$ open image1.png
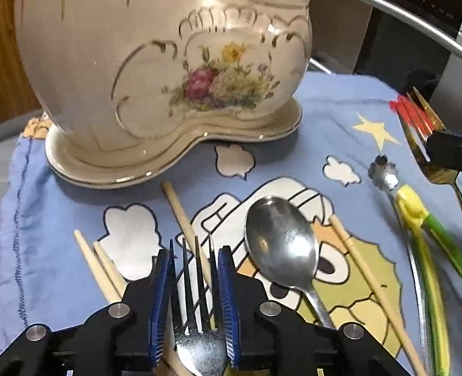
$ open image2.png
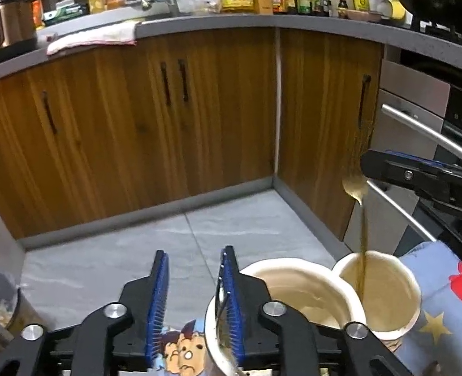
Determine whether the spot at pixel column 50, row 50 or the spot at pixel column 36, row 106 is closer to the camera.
The spot at pixel column 50, row 50

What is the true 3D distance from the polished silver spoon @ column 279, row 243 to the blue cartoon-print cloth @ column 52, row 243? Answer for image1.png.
122 millimeters

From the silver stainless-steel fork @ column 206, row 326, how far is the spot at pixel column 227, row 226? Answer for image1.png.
59 millimeters

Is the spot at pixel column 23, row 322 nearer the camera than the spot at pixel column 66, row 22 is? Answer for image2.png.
Yes

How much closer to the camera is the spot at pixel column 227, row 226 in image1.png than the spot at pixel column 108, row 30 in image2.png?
514 millimeters

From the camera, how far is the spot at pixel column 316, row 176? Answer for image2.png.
964 millimeters

